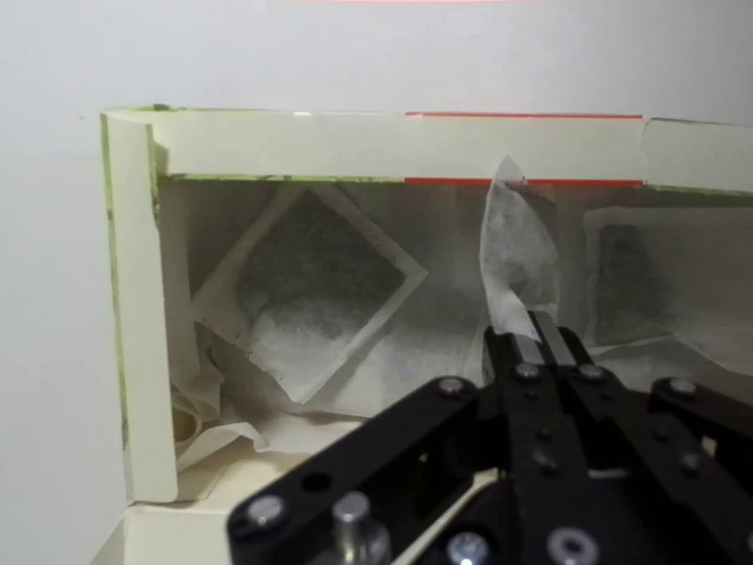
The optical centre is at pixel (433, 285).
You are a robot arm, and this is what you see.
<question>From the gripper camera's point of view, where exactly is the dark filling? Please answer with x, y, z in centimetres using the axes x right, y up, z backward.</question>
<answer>[-4.2, 0.6, -22.2]</answer>
